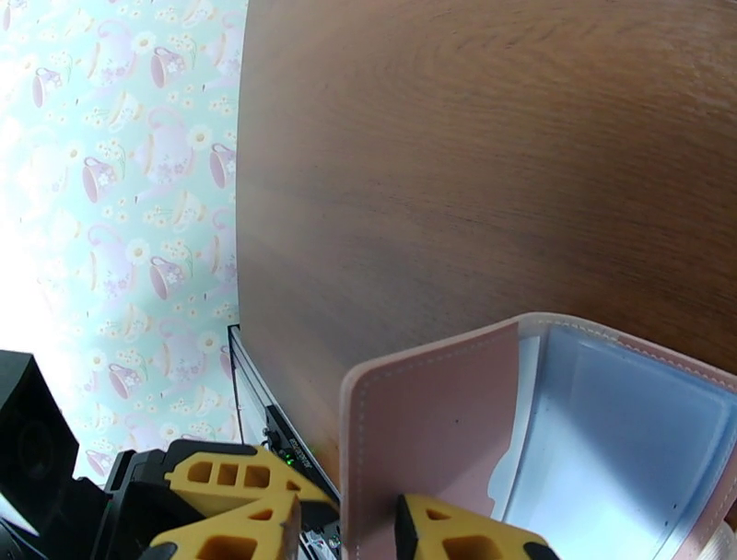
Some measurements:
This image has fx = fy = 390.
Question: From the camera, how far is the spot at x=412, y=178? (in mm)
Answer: about 167 mm

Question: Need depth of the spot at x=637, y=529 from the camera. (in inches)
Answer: about 3.2 in

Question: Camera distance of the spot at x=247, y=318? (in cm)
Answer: about 47.1 cm

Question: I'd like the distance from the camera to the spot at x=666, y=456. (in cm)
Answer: about 7.7 cm

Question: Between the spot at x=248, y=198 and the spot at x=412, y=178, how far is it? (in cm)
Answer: about 28.4 cm

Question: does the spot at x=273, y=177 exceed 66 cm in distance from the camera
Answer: no

